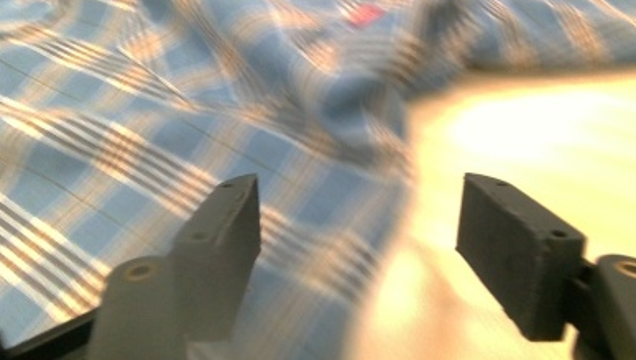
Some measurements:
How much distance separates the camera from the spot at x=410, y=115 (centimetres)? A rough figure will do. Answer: ~16cm
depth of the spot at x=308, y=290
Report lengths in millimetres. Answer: ~120mm
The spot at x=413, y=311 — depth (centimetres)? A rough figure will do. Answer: ~11cm
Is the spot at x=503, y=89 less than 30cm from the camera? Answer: Yes
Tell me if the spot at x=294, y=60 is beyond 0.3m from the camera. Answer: No
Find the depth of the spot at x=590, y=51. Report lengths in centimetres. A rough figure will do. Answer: ~17cm
